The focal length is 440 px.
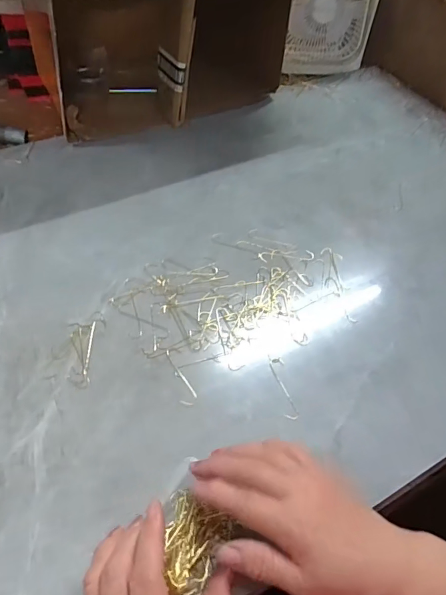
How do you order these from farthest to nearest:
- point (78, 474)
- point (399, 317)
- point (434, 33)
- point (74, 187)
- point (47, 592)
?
point (434, 33) → point (74, 187) → point (399, 317) → point (78, 474) → point (47, 592)

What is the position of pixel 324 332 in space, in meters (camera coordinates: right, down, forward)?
(0.105, 0.036, 0.457)

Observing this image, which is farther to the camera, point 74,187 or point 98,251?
point 74,187

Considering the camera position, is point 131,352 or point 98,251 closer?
point 131,352

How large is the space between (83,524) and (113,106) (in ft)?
2.02

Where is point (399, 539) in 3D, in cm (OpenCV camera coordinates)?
(11.8, 16.1, 29.4)

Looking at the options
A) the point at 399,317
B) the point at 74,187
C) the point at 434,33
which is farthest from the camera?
the point at 434,33

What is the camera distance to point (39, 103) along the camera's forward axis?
0.74 m

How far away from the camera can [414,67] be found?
841 mm

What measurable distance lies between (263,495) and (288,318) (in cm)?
20.6

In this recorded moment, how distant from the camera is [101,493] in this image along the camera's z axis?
34.7 cm

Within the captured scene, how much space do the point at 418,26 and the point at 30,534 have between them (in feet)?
3.13

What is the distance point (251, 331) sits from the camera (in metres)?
0.46

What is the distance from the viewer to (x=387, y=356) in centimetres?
45.1

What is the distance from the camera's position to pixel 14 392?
0.39m

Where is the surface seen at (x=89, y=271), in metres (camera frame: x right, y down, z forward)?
(-0.147, -0.029, 0.486)

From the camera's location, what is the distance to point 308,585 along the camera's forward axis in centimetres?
27.7

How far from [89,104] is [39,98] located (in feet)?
0.35

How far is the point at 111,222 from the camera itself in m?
0.54

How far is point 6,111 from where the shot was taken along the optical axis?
0.73m

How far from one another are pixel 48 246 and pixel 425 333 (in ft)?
1.41

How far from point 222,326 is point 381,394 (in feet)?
0.55

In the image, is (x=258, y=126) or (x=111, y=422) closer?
(x=111, y=422)
